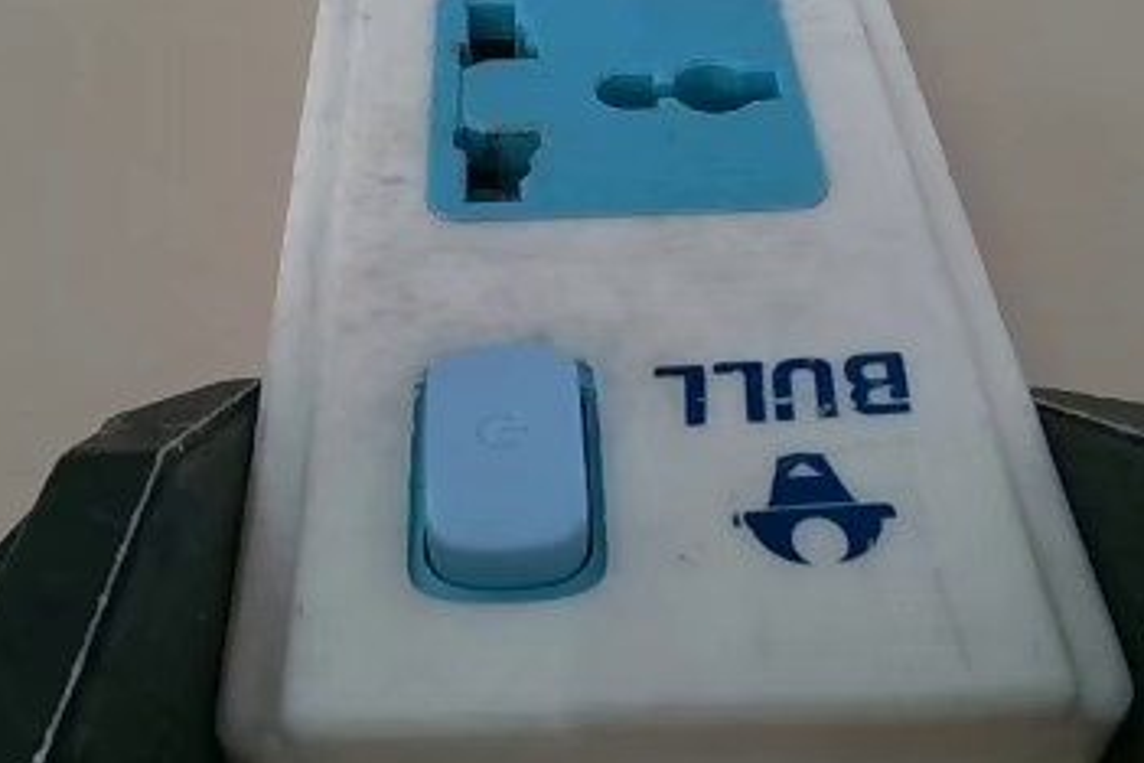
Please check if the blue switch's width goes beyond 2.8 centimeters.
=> no
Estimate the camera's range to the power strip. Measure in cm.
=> 7.8 centimeters
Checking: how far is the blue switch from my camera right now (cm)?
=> 7.9 centimeters
